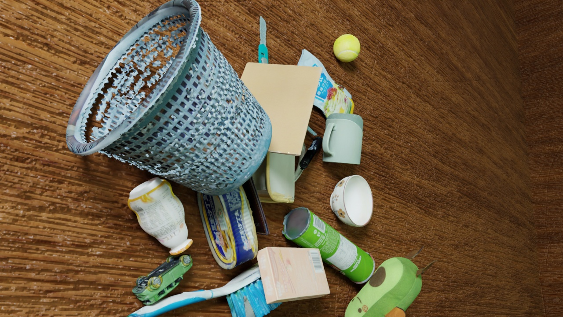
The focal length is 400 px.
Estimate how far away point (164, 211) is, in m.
0.537
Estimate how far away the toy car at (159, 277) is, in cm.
57.0
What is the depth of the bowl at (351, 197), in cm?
89.9
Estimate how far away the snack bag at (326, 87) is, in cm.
91.5
